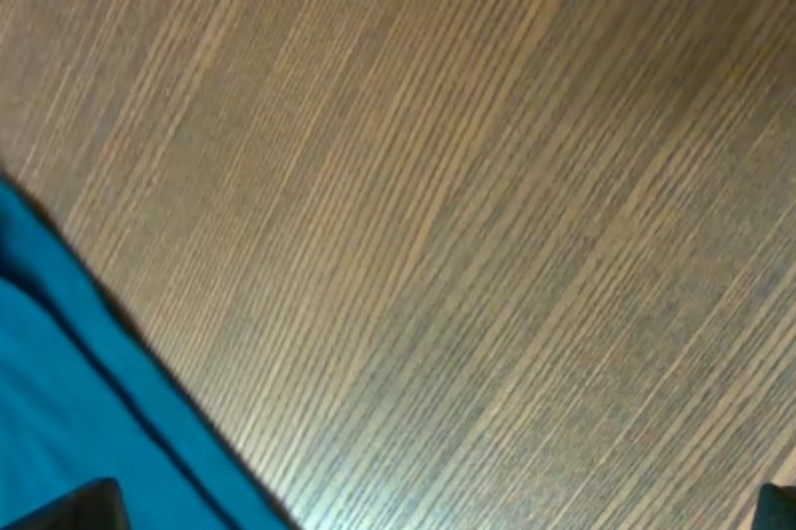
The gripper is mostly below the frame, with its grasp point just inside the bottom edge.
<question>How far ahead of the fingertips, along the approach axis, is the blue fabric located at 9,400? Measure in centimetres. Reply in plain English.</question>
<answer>The along-axis distance from the fingertips to the blue fabric located at 9,400 works out to 14.1 centimetres.</answer>
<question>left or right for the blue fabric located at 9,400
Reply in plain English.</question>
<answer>Relative to my fingers, the blue fabric located at 9,400 is on my left.</answer>
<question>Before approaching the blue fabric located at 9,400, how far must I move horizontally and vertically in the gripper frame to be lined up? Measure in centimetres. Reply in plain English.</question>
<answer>To line the gripper up with the blue fabric located at 9,400 in its own frame, it should move 18.0 centimetres left and 8.2 centimetres down.</answer>
